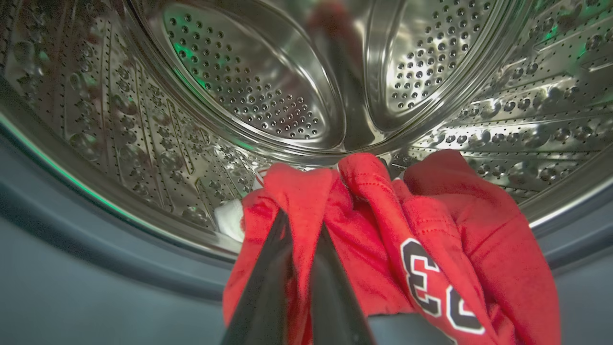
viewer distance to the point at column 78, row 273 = 12.4 centimetres
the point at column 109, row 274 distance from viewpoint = 13.5 centimetres
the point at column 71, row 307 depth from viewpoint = 11.2 centimetres
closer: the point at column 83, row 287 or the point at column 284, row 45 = The point at column 83, row 287
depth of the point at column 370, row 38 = 31.6 centimetres
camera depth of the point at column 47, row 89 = 22.0 centimetres
